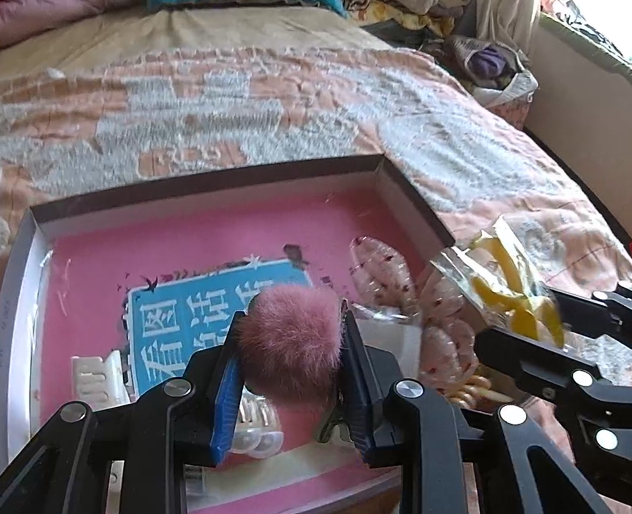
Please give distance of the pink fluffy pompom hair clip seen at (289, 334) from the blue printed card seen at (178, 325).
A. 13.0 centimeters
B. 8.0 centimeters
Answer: A. 13.0 centimeters
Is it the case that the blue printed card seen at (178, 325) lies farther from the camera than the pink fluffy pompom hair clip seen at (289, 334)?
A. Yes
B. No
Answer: A. Yes
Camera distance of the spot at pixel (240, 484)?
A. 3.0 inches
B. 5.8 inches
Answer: B. 5.8 inches
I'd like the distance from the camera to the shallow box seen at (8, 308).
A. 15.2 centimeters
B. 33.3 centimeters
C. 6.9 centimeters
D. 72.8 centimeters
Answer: A. 15.2 centimeters
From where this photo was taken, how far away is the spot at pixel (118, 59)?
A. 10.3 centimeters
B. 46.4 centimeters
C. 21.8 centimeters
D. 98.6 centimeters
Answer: B. 46.4 centimeters
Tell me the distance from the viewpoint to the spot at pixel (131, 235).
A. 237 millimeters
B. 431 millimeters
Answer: A. 237 millimeters
